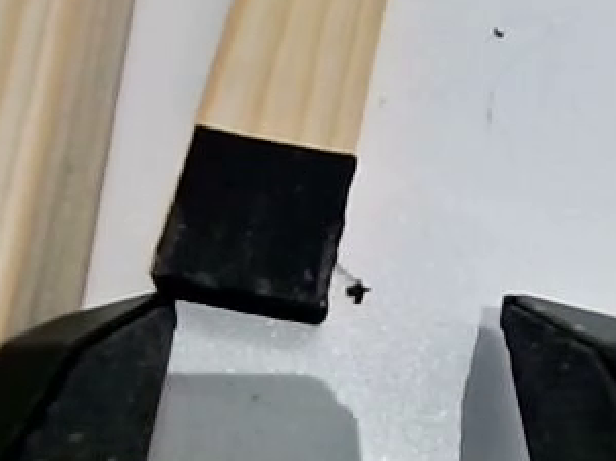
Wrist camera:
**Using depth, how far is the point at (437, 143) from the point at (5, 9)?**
~0.081 m

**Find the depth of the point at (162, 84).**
~0.131 m

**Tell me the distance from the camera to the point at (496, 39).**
~0.132 m

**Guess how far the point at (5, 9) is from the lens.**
~0.113 m

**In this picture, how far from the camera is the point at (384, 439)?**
~0.100 m

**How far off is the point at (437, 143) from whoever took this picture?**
~0.122 m

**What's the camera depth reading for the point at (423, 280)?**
~0.111 m

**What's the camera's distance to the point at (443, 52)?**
~0.131 m

